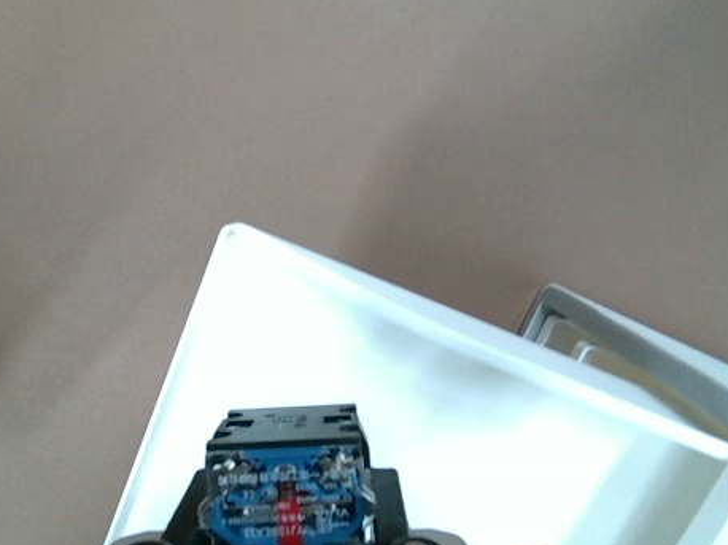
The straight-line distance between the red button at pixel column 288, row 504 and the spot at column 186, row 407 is 12.9 cm.
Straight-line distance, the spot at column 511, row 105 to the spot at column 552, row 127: 2.9 cm.
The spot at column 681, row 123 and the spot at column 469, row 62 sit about 13.3 cm from each other.
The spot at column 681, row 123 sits 37.6 cm from the camera.
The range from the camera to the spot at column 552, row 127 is 37.6 cm.
